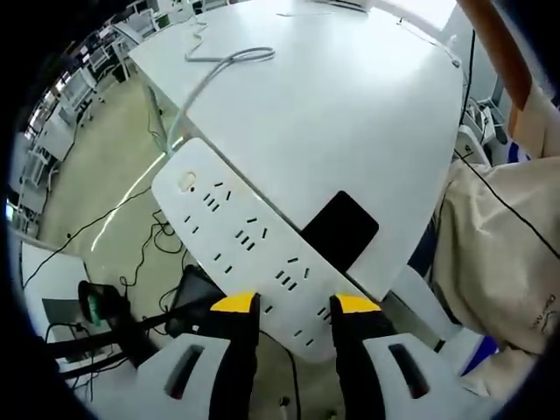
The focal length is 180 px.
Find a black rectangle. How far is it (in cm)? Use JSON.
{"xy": [343, 227], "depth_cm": 14.9}
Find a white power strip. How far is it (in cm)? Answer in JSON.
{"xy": [249, 251], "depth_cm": 12.9}
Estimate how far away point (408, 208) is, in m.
0.16
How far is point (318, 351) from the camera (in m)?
0.11
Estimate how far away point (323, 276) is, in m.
0.13
